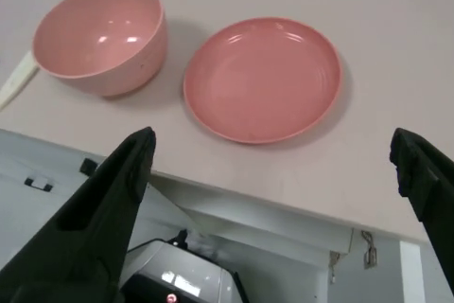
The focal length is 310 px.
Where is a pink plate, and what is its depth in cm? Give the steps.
Pixel: (262, 79)
Opposite edges: (184, 80), (340, 80)
Apparent span = 340 - 184 = 156 px
Real span ≈ 16.8 cm
Depth = focal length · real span / apparent span = 310 · 16.8 / 156 = 33.4 cm
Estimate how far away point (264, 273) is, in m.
0.966
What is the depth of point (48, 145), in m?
0.356
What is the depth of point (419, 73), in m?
0.321
